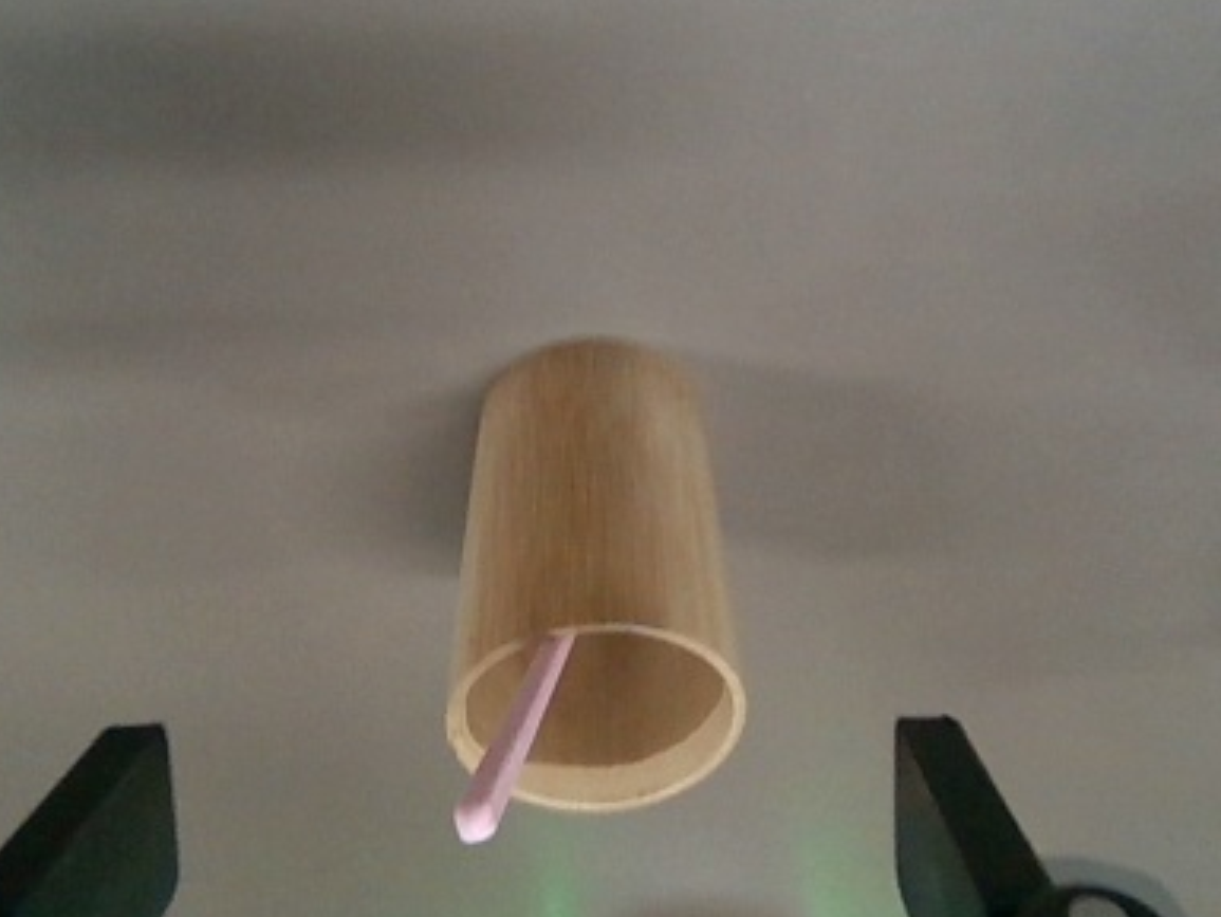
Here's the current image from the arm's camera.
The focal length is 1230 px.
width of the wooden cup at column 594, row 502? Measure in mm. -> Close to 75 millimeters.
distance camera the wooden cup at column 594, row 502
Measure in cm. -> It's about 35.0 centimeters away.
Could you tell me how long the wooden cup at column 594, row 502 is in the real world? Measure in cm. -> 14.6 centimeters, roughly.
